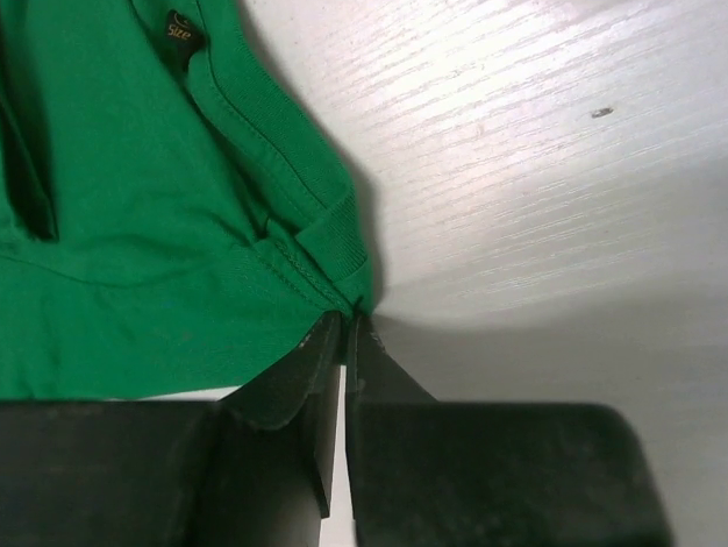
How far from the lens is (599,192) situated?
110 mm

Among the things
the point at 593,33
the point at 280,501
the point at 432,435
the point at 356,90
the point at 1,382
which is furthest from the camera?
the point at 1,382

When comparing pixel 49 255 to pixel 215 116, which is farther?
pixel 49 255

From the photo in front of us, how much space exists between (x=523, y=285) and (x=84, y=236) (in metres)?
0.183

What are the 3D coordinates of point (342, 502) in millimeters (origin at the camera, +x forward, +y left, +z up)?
(177, 8, -90)

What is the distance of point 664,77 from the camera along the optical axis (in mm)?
98

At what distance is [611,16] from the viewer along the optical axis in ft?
0.329

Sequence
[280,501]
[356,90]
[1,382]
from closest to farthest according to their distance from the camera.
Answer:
[280,501], [356,90], [1,382]

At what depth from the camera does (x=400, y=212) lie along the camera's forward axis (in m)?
0.136

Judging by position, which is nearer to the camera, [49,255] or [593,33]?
[593,33]

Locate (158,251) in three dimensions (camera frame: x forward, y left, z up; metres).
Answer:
(0.178, 0.080, 0.008)

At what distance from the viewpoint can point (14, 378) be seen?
0.882ft

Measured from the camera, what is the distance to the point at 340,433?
0.168 meters

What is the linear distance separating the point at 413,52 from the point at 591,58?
0.044 m

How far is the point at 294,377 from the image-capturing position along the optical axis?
0.307 feet

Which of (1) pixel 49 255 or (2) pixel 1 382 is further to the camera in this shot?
(2) pixel 1 382

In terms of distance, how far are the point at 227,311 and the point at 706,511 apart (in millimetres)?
158

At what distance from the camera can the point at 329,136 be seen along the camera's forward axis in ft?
0.462

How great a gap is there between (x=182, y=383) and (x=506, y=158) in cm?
16.3

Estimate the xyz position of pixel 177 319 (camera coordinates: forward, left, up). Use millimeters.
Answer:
(186, 76, -19)

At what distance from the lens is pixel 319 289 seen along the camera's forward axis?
0.487 feet

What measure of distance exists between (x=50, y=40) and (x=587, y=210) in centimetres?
20.3

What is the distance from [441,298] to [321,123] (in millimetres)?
65
